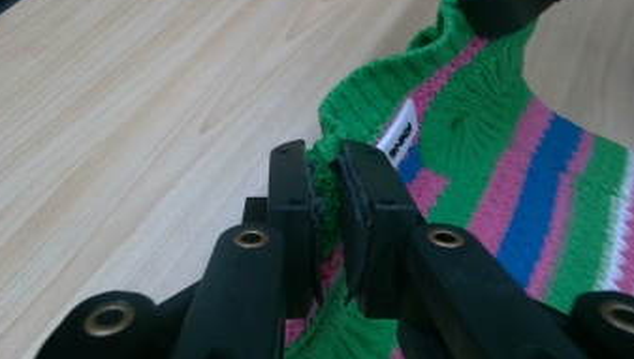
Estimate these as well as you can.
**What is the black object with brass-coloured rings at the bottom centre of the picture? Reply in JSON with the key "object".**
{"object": "robot gripper"}

**Tell me the distance from the viewpoint to the small white label located at (401,132). Roughly is fine.**
approx. 12 centimeters

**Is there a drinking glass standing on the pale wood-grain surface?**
No, there is no drinking glass in view.

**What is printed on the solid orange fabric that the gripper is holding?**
The fabric isn't solid orange; it is a knit with green, pink, blue and white stripes.

